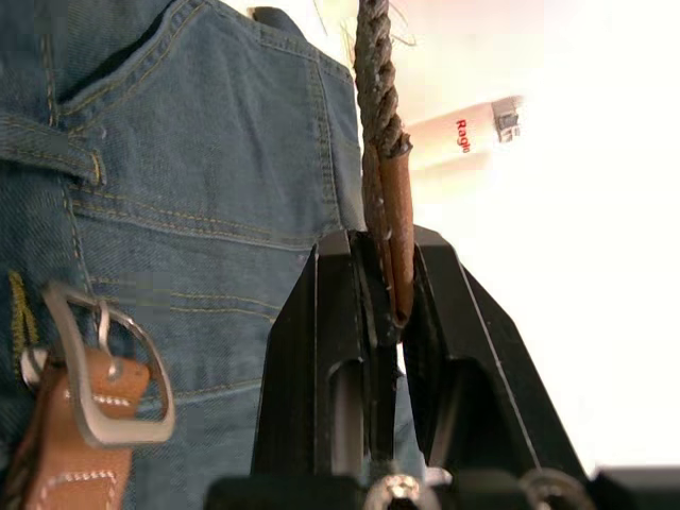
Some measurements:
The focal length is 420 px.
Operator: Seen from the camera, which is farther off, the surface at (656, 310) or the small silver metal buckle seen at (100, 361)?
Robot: The surface at (656, 310)
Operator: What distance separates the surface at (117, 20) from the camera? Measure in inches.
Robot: 7.5 in
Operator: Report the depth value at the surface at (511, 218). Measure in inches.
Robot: 24.3 in
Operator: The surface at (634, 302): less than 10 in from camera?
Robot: No
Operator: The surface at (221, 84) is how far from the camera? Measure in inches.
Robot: 10.0 in
